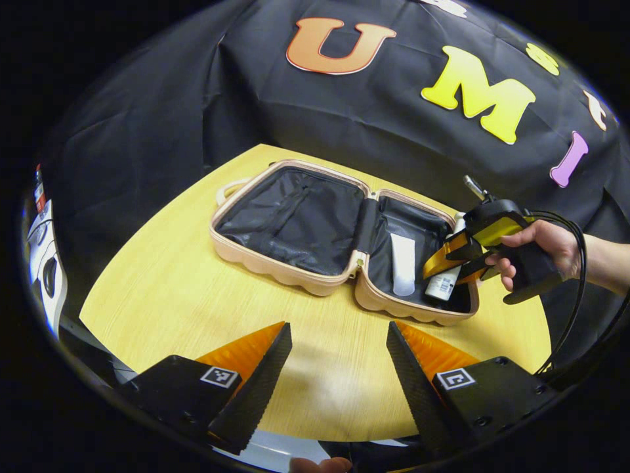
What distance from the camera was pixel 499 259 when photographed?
204 mm

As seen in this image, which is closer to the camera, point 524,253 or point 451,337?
point 524,253

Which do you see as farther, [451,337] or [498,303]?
[498,303]

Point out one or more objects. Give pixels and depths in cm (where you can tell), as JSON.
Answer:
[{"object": "white tube", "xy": [403, 263], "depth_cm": 34.2}, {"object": "white pump bottle", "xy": [442, 284], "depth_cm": 28.0}, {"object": "table", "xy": [176, 295], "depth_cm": 23.1}, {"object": "cable", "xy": [582, 279]}, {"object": "beige suitcase", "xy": [281, 266], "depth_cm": 25.6}]

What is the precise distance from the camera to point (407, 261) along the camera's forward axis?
35.1cm

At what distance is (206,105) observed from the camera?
481 mm

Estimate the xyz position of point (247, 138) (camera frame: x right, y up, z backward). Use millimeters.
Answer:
(-252, 385, -634)

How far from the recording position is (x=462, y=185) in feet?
1.815

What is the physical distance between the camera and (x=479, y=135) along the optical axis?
41.3 centimetres

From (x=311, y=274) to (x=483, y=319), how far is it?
389 mm

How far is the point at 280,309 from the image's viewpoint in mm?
265

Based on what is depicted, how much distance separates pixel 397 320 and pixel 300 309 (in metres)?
0.153

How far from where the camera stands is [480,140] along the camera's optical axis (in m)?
0.423

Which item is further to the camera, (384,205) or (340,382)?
(384,205)

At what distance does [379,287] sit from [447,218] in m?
0.288

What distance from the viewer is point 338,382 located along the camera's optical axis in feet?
0.657

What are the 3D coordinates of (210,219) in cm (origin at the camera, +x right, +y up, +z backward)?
(-14.8, 2.6, -26.7)

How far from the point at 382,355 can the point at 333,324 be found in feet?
0.292
